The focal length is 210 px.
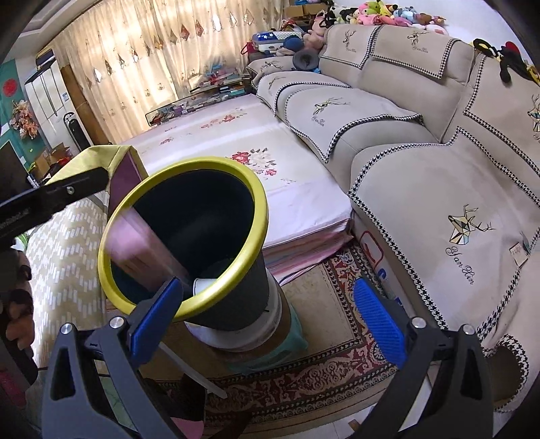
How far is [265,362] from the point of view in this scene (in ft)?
1.661

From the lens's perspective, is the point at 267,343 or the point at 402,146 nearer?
the point at 267,343

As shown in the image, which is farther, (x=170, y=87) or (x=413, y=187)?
(x=170, y=87)

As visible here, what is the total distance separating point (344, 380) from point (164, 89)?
10.346ft

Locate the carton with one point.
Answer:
(135, 236)

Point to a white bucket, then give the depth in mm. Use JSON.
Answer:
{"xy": [270, 324], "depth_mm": 375}

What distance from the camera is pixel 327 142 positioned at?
762 mm

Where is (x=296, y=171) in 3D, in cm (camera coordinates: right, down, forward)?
(13.9, -24.0, 96.8)

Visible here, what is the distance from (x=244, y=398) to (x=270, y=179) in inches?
37.14

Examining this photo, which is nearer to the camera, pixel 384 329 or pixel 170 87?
pixel 384 329

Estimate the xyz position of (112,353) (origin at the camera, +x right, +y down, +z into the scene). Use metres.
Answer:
(-0.053, 0.044, 0.045)

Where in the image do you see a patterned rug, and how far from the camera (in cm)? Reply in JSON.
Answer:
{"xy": [338, 355], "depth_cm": 61.3}

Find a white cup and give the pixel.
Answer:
[204, 284]

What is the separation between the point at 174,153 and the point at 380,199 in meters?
1.359

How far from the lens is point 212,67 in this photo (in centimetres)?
201.4

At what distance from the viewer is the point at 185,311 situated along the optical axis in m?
0.148

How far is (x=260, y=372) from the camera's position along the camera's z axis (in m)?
0.616

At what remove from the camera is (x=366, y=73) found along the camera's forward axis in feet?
3.307

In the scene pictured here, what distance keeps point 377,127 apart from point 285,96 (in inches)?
27.51

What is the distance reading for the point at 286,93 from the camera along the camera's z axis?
44.27 inches

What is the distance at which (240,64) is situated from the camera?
6.724 feet
